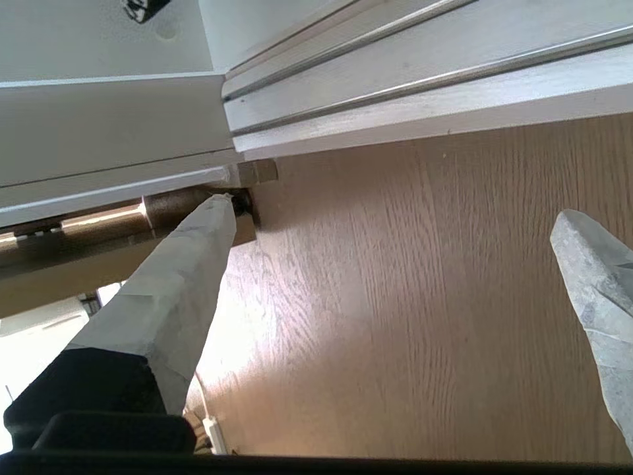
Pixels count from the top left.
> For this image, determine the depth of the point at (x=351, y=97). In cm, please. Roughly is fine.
~33 centimetres
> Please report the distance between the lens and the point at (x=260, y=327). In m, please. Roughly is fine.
~0.84 metres
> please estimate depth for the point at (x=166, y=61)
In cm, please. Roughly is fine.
~47 centimetres
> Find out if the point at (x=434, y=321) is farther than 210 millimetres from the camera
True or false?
true
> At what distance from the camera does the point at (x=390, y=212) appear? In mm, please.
~436 millimetres
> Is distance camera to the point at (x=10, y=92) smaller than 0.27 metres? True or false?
false
